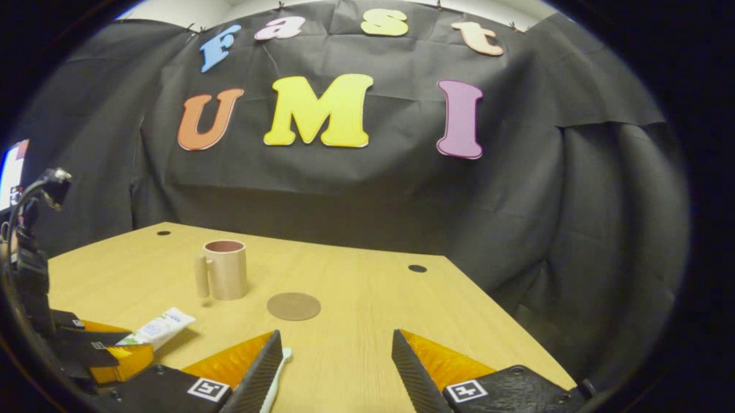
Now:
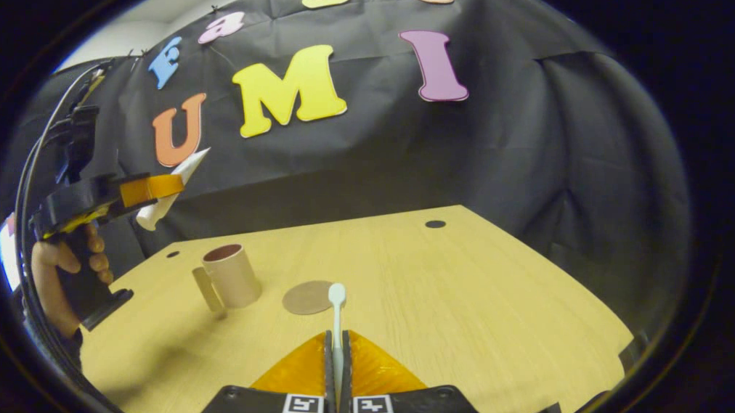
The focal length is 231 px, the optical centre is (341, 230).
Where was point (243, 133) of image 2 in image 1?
[266, 139]
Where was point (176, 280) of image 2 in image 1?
[161, 258]
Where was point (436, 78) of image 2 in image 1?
[456, 133]
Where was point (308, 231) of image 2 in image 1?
[298, 247]
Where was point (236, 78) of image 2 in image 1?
[276, 84]
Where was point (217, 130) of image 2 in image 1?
[243, 129]
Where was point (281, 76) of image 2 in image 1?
[318, 95]
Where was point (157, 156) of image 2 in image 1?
[178, 136]
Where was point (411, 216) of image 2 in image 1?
[397, 257]
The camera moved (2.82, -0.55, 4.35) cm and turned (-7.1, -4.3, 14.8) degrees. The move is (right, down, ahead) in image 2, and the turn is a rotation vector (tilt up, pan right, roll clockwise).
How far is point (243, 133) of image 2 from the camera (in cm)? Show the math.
Same point in image 1: (266, 139)
Lens distortion: too large to triangulate
Depth ~ 67.6 cm
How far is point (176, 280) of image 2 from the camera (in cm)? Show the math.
Same point in image 1: (161, 258)
Lens distortion: too large to triangulate
Depth ~ 47.3 cm
